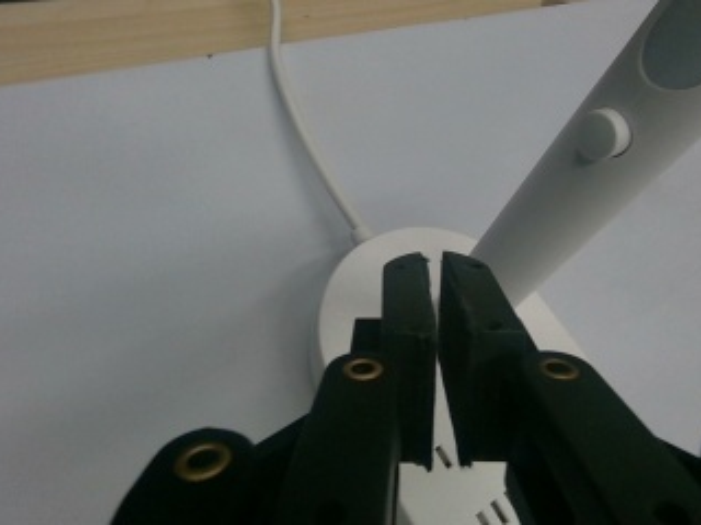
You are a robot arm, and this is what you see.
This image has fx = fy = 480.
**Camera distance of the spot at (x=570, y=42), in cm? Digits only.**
36.2

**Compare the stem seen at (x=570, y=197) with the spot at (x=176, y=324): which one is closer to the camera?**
stem seen at (x=570, y=197)

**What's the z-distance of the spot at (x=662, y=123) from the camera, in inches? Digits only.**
3.2

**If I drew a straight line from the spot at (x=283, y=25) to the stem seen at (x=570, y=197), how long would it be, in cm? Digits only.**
27.2

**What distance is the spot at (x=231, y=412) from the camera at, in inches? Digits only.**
7.4

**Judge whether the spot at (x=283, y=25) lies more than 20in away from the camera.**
No

